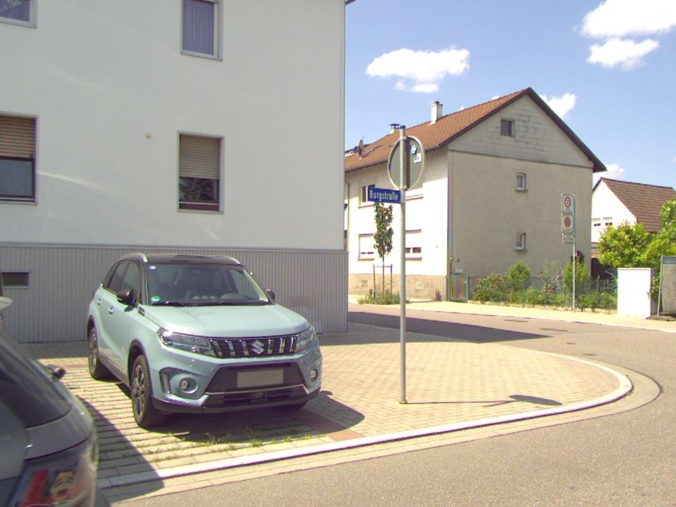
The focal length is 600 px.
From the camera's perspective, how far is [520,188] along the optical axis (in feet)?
103

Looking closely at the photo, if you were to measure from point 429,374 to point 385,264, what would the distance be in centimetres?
2433

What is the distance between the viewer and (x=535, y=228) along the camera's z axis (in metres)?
31.7

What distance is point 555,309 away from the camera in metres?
21.9

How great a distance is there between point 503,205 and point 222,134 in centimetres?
2124

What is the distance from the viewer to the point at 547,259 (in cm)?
2915

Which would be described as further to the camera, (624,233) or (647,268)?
(624,233)

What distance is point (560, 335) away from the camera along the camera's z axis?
46.4 ft

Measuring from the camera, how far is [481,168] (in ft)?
98.2

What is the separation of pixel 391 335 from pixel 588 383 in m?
5.26

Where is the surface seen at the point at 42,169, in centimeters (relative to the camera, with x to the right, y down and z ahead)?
(-530, -145, 1058)

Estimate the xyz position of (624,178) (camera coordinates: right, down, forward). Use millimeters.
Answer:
(22984, -5817, 49107)

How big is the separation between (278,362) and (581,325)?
1301cm

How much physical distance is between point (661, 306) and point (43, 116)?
733 inches

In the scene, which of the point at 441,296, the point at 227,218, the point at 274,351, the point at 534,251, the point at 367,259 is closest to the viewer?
the point at 274,351

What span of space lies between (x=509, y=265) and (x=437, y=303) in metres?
3.67

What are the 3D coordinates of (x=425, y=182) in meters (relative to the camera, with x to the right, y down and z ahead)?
(4.34, -3.41, 29.89)

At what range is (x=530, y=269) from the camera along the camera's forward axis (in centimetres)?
3149

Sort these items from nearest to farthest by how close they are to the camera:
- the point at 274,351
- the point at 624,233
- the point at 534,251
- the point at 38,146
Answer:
the point at 274,351
the point at 38,146
the point at 624,233
the point at 534,251

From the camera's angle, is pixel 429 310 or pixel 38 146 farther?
pixel 429 310

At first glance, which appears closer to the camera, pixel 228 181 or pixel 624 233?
pixel 228 181

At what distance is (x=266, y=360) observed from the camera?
212 inches

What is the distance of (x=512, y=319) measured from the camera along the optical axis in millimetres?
17905
